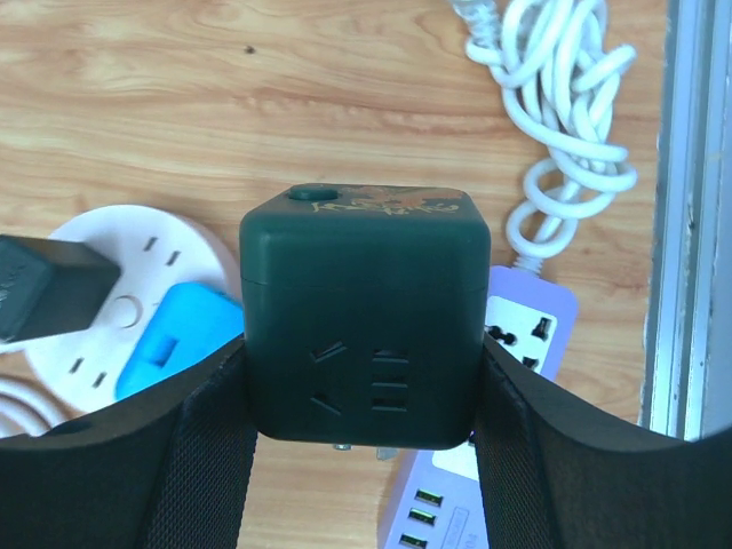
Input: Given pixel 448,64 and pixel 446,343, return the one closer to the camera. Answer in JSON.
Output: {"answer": "pixel 446,343"}
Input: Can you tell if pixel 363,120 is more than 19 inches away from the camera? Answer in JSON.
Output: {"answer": false}
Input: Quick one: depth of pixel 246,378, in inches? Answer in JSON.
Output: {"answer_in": 4.7}
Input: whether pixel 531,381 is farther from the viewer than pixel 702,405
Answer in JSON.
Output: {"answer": false}
